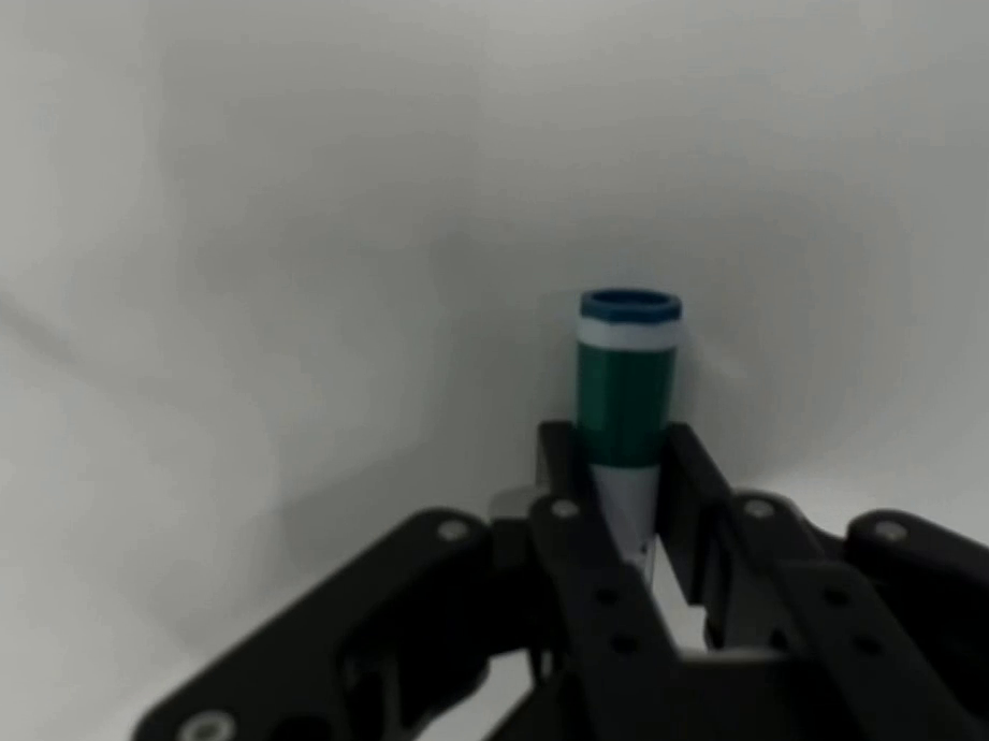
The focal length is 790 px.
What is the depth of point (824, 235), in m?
0.161
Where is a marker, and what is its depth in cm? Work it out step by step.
Location: (628, 318)
Opposite edges: (577, 427), (664, 437)
Size in the image = √((664 - 577)² + (437 - 427)²) = 88 px
Physical size ≈ 1.7 cm
Depth = focal length · physical size / size in the image = 790 · 1.7 / 88 = 15.3 cm
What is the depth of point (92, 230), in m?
0.158
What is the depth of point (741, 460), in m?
0.178
